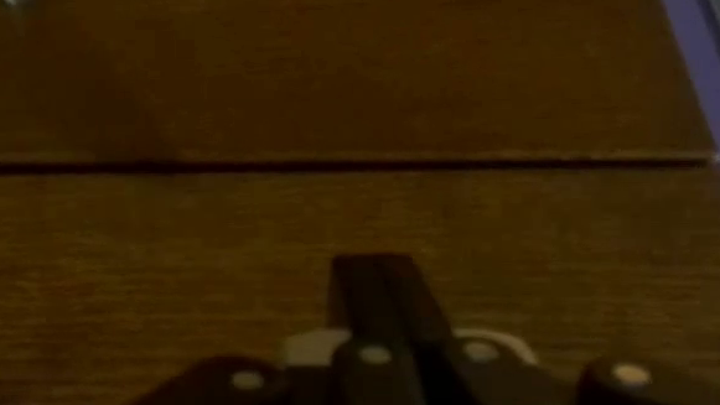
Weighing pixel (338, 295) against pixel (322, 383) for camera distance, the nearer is pixel (322, 383).
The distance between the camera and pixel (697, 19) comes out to 33.3 inches.
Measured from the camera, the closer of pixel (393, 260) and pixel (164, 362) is pixel (393, 260).
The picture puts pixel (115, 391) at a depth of 7.3 inches.
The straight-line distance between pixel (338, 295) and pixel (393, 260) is 0.5 inches.
